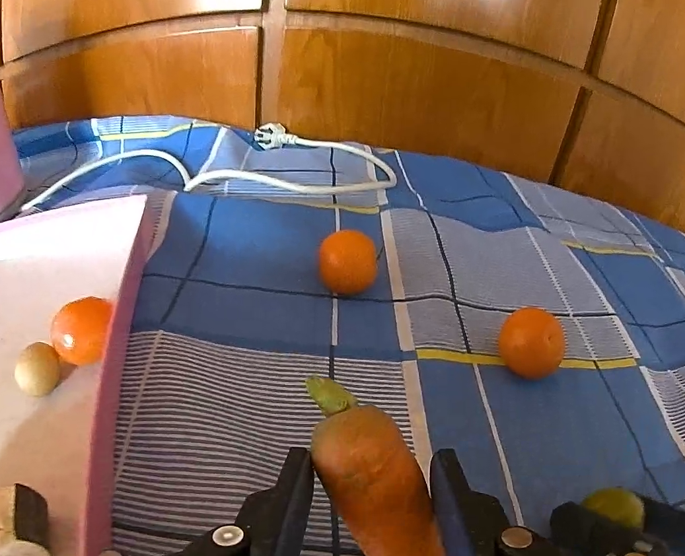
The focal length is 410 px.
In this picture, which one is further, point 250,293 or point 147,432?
point 250,293

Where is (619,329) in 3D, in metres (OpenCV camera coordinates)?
(0.205, 0.030, 0.249)

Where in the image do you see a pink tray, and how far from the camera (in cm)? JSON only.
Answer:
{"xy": [108, 407], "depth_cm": 14.4}

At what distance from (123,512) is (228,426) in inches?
2.40

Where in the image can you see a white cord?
(298,189)

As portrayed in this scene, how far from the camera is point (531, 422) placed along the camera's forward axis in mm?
181

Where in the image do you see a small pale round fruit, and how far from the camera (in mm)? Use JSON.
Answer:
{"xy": [37, 368], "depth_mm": 149}

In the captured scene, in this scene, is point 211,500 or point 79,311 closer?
point 211,500

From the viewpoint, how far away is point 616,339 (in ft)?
0.788

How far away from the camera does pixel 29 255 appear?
24.5 cm

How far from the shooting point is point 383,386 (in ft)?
0.634

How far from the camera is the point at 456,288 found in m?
0.266

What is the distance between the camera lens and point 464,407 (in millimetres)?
186

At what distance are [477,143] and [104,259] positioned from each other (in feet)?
1.398

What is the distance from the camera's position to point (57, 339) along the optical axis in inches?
6.24

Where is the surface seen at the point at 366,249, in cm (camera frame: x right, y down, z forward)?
(1.4, -1.7, 24.1)

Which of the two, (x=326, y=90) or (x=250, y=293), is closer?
(x=250, y=293)

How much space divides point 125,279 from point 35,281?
10.6 cm

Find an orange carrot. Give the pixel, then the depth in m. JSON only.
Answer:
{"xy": [380, 498], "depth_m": 0.094}

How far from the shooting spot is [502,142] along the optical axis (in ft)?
1.539
